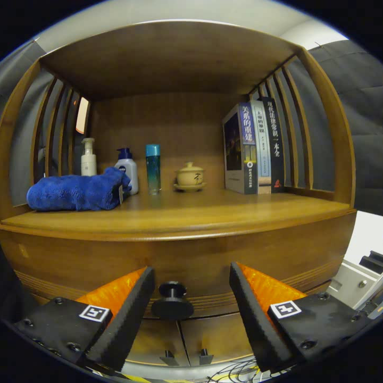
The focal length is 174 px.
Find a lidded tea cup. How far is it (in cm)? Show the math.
Pixel: (190, 176)
Opposite edges: (176, 176), (203, 176)
Apparent span = 203 - 176 = 27 px
Physical span: about 6.9 cm
Distance = focal length * physical span / apparent span = 174 * 6.9 / 27 = 44.5 cm
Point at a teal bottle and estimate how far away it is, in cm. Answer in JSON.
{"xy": [152, 168], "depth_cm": 42.9}
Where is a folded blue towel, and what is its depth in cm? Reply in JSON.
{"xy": [77, 192], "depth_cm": 21.7}
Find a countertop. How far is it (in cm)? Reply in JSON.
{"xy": [186, 215], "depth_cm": 20.5}
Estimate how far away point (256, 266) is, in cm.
17.0
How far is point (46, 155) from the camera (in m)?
0.26
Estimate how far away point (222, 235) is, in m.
0.16
